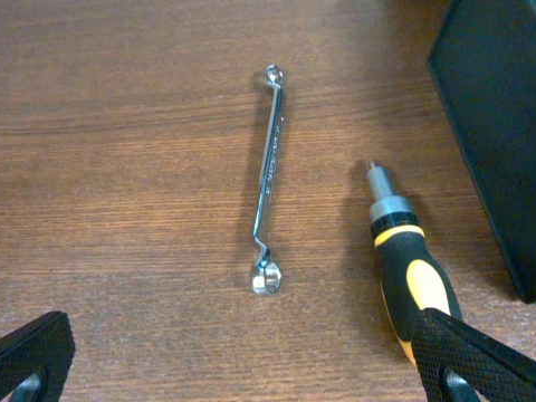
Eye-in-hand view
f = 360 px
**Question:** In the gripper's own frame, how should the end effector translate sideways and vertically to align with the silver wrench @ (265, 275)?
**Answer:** 0.011 meters right, then 0.049 meters down.

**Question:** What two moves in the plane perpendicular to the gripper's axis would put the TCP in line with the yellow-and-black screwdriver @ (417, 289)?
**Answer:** 0.076 meters right, then 0.032 meters down.

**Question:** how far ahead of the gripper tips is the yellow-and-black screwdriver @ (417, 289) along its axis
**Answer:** Roughly 0.055 meters.

